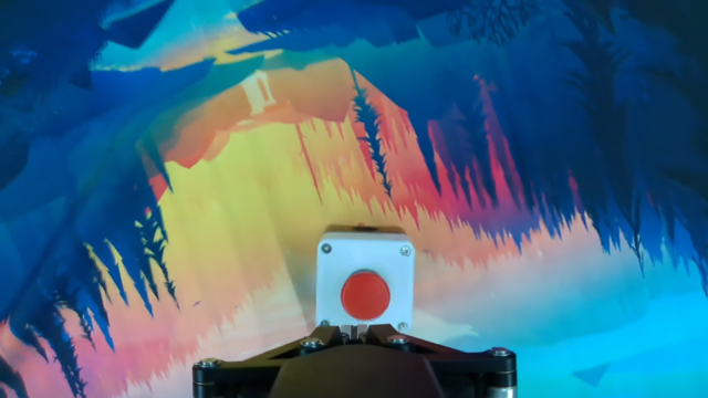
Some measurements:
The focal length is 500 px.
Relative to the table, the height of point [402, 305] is 68 millimetres.
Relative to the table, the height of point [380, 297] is 89 millimetres.
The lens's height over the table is 422 millimetres.
